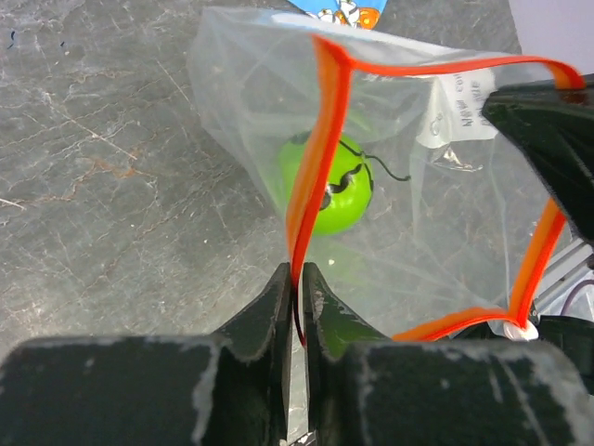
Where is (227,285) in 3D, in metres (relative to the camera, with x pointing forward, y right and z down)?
(0.337, -0.070, 0.059)

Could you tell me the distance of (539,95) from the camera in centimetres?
14.5

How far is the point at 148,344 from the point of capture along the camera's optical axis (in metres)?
0.034

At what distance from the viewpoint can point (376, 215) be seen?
422mm

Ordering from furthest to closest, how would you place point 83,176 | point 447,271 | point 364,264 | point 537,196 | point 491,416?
point 537,196, point 447,271, point 364,264, point 83,176, point 491,416

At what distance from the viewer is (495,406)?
0.030 m

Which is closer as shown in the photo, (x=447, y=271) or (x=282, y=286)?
(x=282, y=286)

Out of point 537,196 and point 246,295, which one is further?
point 537,196

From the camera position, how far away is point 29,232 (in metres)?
0.271

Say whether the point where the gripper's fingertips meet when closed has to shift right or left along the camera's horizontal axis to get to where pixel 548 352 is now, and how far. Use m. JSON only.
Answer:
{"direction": "right", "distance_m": 0.025}

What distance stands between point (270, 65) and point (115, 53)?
14.2 cm

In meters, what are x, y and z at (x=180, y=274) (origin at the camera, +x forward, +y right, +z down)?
(0.318, -0.108, 0.046)

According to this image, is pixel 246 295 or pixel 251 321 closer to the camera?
pixel 251 321

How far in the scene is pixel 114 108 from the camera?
30.3cm

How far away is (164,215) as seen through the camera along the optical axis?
1.036ft

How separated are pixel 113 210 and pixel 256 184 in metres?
0.129

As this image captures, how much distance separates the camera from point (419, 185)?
45.7cm

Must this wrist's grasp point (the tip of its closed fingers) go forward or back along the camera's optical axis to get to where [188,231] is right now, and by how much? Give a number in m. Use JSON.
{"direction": "forward", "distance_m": 0.175}

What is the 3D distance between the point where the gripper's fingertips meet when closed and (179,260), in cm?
20.1

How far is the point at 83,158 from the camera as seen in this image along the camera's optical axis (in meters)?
0.290

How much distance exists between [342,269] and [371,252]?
4.4 centimetres

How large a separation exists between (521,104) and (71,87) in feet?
1.039

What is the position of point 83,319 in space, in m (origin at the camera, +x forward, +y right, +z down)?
(0.283, -0.173, 0.076)

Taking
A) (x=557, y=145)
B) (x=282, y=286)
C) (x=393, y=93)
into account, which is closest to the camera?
(x=282, y=286)

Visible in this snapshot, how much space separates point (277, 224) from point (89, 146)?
176 mm

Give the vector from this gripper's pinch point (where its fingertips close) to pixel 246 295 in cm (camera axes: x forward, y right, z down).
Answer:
(19.5, -5.1, 5.0)

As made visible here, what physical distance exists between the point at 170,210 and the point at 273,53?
7.51 inches
